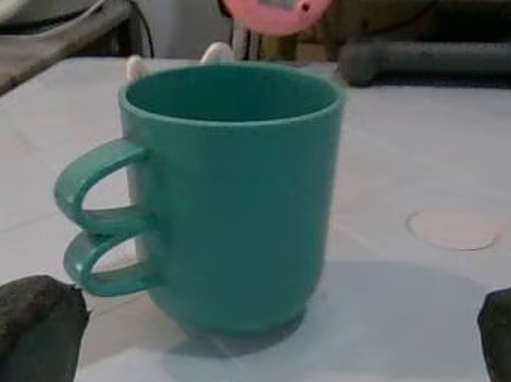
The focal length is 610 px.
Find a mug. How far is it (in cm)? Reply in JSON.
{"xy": [227, 190], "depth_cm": 19.6}
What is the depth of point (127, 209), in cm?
21.3
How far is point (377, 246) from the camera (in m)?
0.31
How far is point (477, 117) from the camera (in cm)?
49.1
